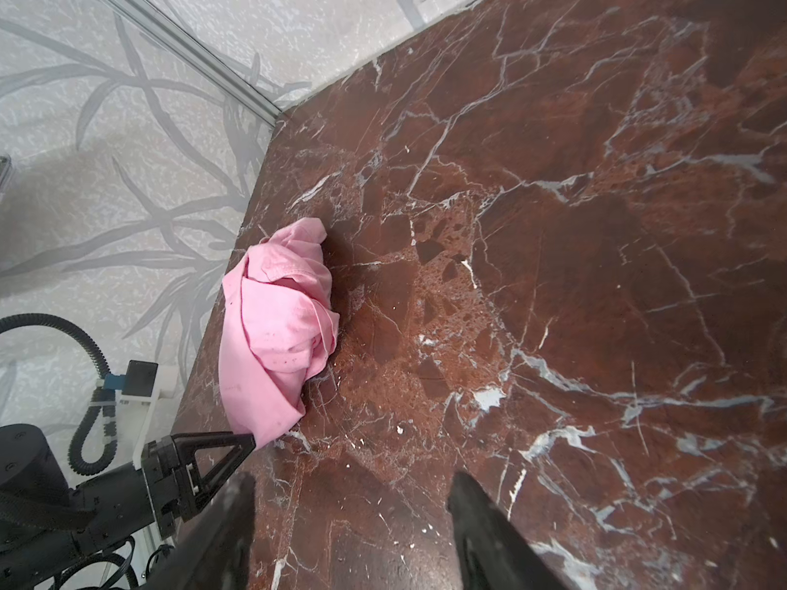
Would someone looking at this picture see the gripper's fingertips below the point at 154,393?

Yes

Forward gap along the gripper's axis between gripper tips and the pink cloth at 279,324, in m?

0.221 meters

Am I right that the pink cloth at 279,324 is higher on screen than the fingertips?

Yes

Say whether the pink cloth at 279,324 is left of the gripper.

Yes

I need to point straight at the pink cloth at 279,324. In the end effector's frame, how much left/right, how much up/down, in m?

Left: 0.064 meters, down: 0.083 meters

